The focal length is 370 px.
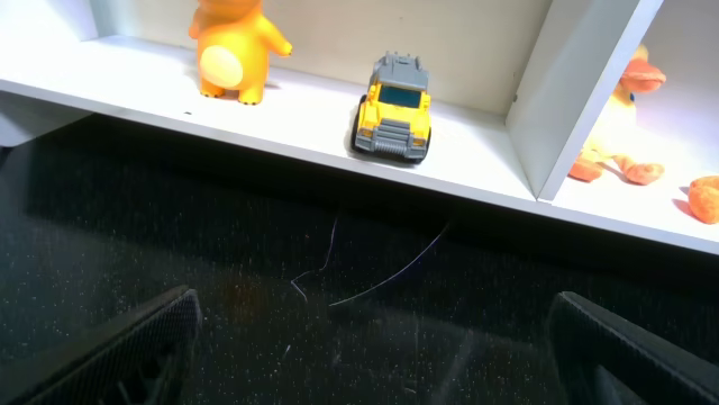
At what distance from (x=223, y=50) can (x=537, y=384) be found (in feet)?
1.214

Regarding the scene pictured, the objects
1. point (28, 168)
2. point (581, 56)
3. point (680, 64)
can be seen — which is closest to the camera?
point (581, 56)

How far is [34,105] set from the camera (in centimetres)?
40.3

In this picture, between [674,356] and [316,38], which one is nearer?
[674,356]

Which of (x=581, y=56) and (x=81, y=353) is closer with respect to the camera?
(x=81, y=353)

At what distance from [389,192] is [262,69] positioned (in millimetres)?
201

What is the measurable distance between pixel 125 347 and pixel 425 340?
0.805ft

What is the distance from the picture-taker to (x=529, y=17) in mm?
371

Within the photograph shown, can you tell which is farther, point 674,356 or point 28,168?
point 28,168

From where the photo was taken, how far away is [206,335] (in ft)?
0.839

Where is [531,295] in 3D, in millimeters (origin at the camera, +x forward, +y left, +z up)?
(340, -169, -86)

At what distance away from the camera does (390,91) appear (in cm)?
28.4

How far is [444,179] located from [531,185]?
0.075 meters

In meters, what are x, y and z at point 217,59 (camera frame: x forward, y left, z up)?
(0.327, 0.121, 0.130)

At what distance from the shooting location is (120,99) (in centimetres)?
32.7

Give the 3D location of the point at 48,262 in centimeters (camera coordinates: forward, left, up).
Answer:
(28.8, 24.1, -4.7)

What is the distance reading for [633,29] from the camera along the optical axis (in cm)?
21.1

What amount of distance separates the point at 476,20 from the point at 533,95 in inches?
4.18

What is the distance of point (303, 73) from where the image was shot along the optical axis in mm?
460

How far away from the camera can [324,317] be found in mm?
284

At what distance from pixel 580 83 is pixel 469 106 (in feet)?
0.614

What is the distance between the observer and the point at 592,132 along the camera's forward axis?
325mm

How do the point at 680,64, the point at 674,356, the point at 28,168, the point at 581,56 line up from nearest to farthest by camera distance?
the point at 674,356 → the point at 581,56 → the point at 680,64 → the point at 28,168
